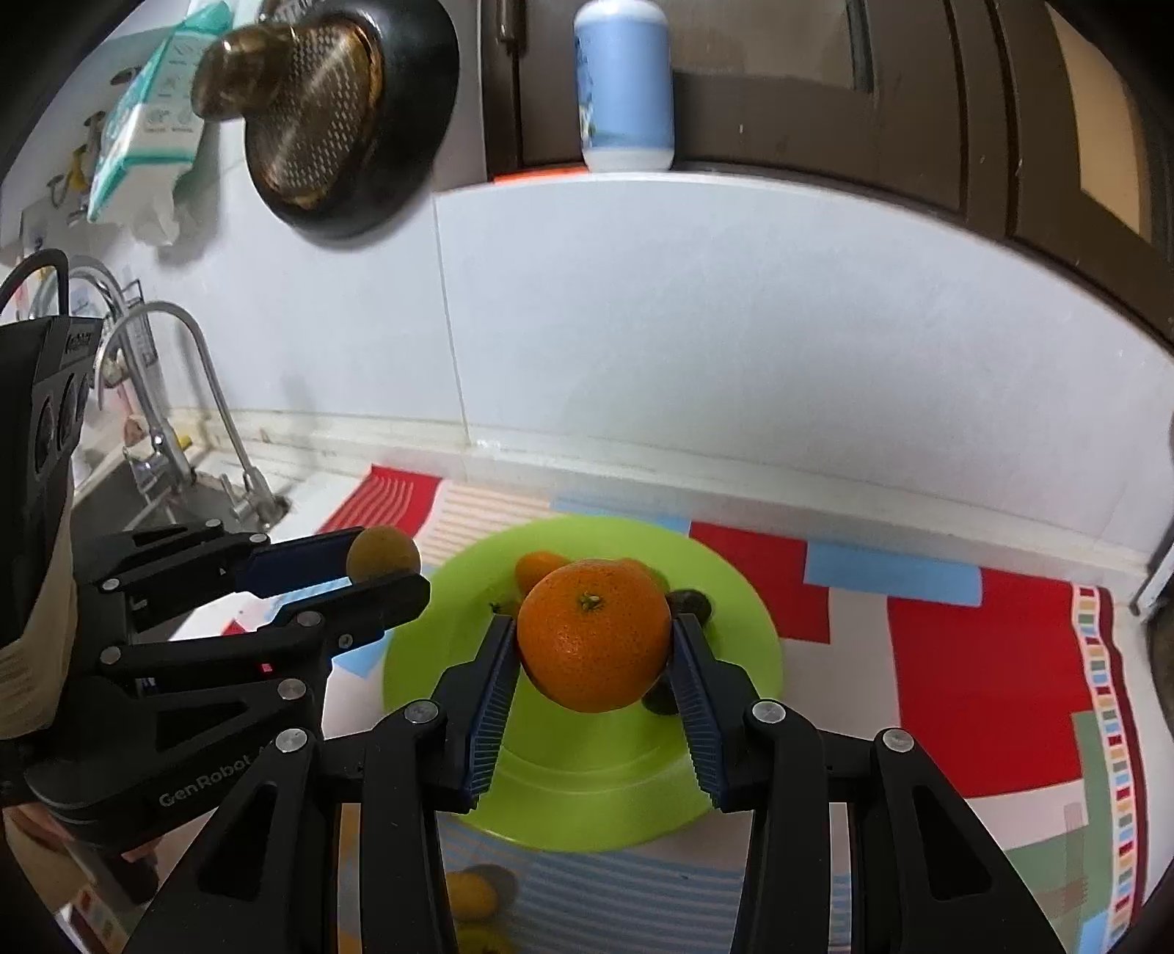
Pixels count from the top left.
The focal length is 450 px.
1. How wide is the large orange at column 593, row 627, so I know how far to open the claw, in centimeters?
about 3.7 cm
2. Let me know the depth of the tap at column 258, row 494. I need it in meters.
about 0.359 m
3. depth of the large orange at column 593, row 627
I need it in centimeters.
about 10.1 cm
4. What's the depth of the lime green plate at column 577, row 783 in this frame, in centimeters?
about 18.4 cm
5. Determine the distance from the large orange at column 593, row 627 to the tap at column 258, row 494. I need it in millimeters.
about 422 mm
